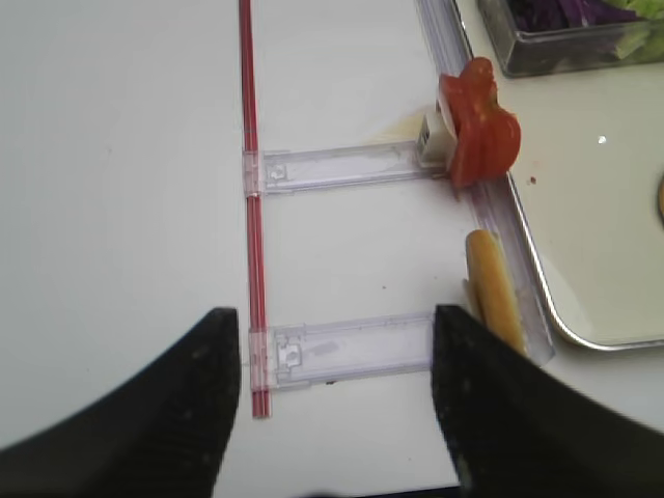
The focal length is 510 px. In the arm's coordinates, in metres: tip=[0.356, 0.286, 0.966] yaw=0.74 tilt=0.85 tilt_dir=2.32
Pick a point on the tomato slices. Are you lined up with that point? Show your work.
Tomato slices: pixel (478, 137)
Spot straight below the gripper: (333, 429)
Offset right in the picture ≈ 0.095 m
Offset up in the picture ≈ 0.171 m
Picture right, in the arm's axes = (cos(yaw), sin(yaw)) = (cos(0.74), sin(0.74)) = (0.738, 0.674)
Picture up, in the arm's axes = (-sin(yaw), cos(yaw)) = (-0.674, 0.738)
Move = offset right * picture right + offset up * picture up = 0.095 * (0.738, 0.674) + 0.171 * (-0.674, 0.738) = (-0.045, 0.190) m
Goal = tip + move = (0.356, 0.286) + (-0.045, 0.190) = (0.311, 0.476) m
Length of the move = sqrt((-0.045)^2 + 0.190^2) = 0.195 m
Lined up (within 0.02 m)? 0.195 >= 0.02, so no
